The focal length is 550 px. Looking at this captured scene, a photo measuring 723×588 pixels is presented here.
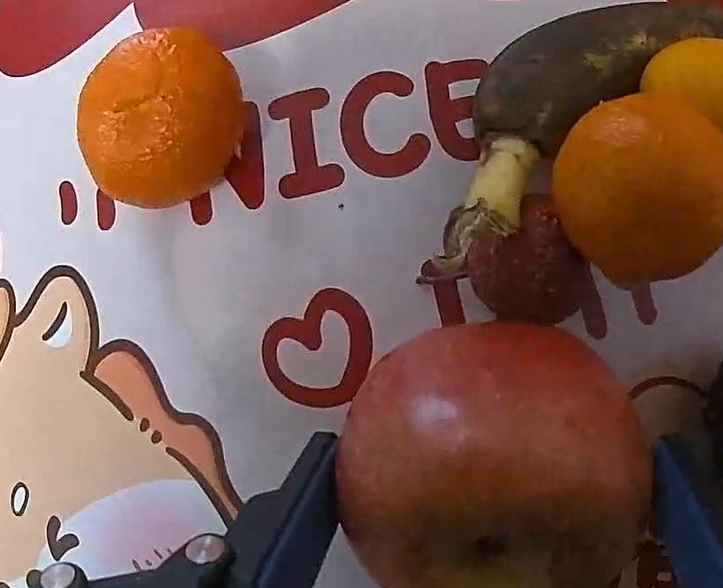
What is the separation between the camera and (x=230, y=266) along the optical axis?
0.14 meters

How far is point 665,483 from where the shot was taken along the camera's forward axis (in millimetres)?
91

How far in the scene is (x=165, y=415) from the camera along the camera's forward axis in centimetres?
14.2

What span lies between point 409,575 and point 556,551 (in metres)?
0.03

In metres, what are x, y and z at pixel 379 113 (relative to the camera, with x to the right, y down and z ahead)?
(0.004, -0.050, 0.148)

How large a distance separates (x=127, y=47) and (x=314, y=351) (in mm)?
91

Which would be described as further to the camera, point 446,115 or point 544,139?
point 446,115

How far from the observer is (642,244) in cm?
9.4

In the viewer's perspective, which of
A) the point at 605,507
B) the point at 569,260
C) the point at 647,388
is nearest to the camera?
the point at 605,507

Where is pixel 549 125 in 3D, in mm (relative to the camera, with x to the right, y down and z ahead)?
(42, -39, 116)

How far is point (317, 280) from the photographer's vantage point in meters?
0.14

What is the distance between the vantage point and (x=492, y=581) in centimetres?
8.8

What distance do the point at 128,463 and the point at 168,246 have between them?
6.1 centimetres

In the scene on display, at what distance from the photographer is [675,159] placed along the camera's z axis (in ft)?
0.28

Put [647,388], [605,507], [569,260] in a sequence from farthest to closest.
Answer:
[647,388]
[569,260]
[605,507]

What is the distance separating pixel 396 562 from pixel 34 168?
0.15m

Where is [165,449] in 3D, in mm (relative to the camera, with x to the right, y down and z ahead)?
(-57, 42, 141)

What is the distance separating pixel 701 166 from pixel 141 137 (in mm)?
119

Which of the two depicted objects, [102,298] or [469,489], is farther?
[102,298]

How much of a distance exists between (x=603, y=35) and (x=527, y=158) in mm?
43

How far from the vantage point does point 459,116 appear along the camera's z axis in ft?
0.48

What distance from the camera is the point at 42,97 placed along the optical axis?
0.15 meters

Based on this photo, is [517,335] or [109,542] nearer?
[517,335]
